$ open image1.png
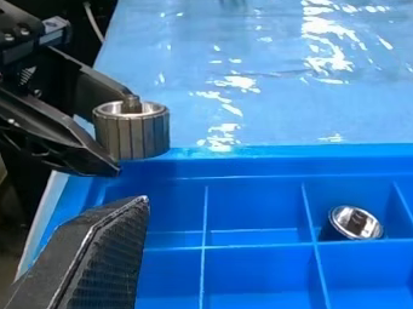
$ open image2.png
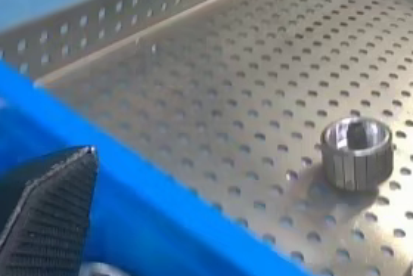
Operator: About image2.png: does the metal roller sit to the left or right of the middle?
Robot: Right
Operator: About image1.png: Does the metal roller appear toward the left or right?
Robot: Left
